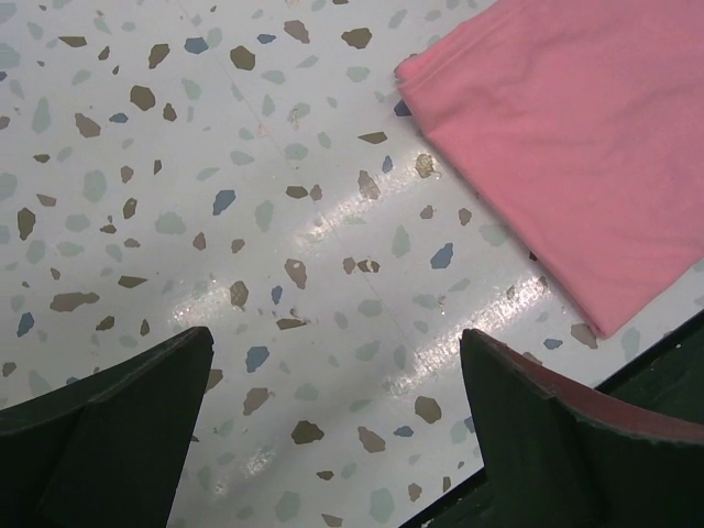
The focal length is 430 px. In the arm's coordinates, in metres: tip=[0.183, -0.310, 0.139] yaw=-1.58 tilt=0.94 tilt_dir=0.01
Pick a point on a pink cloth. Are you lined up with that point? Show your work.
Pink cloth: at (563, 105)
Spot straight below the gripper: (346, 324)
Offset right in the image ≈ 0.137 m
Offset up in the image ≈ 0.139 m
Image right, in the arm's axes = (cos(yaw), sin(yaw)) = (cos(-1.58), sin(-1.58)) = (-0.009, -1.000)
Image up, in the arm's axes = (-sin(yaw), cos(yaw)) = (1.000, -0.009)
Move = offset right · image right + offset up · image up = 0.137 · (-0.009, -1.000) + 0.139 · (1.000, -0.009) = (0.138, -0.138) m
New position = tip + move = (0.183, -0.310) + (0.138, -0.138) = (0.321, -0.448) m
Distance to move = √(0.138² + (-0.138)²) = 0.195 m
Lined up (within 0.02 m)? 0.195 ≥ 0.02, so no
